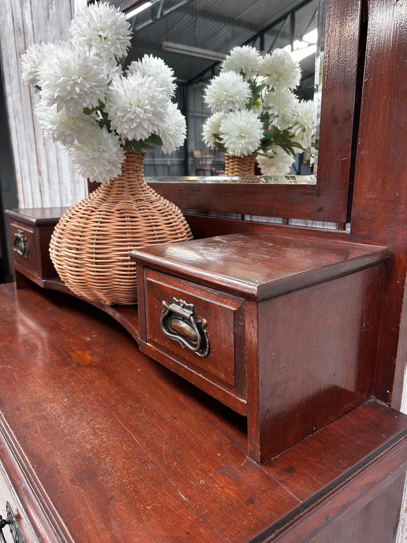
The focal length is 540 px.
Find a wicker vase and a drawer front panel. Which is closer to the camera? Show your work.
Wicker vase: pixel (113, 235), depth ≈ 88.9 cm
Drawer front panel: pixel (203, 309), depth ≈ 68.4 cm
Depths: 68.4 < 88.9
Closer: drawer front panel
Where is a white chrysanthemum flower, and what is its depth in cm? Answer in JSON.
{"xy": [72, 79], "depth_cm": 80.3}
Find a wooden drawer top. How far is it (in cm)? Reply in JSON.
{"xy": [260, 263], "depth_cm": 69.4}
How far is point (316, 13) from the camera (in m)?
0.805
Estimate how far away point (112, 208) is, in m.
0.910
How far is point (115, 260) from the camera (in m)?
0.887
